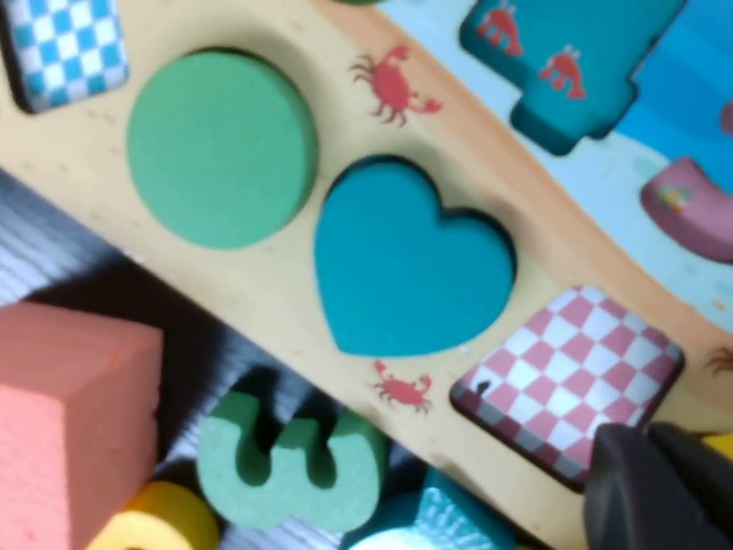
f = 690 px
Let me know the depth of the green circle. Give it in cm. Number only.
9.3
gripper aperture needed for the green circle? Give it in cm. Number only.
2.6
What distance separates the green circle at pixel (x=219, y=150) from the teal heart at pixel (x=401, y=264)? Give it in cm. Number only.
2.9
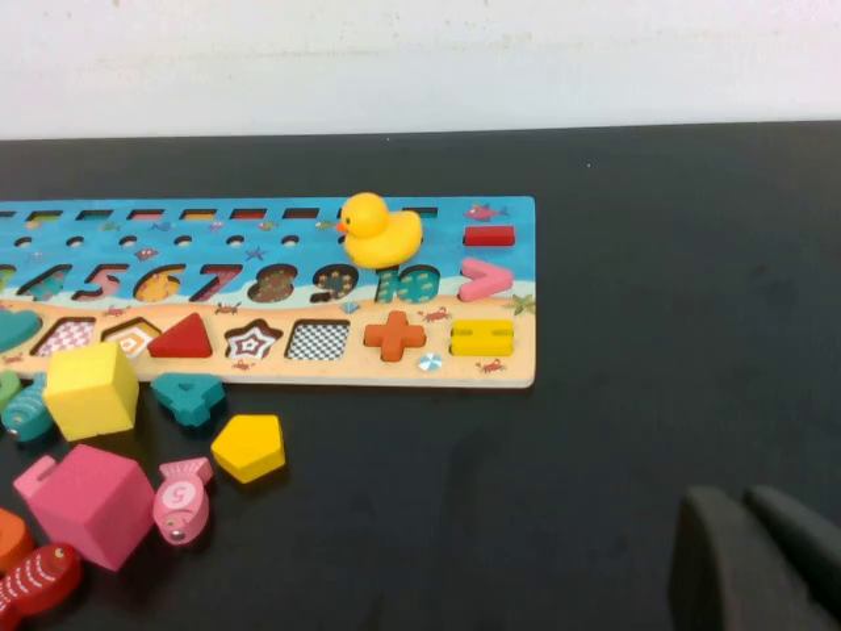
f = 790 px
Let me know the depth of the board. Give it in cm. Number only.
39.4
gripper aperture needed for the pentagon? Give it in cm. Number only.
3.0
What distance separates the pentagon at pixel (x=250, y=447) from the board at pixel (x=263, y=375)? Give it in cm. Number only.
5.6
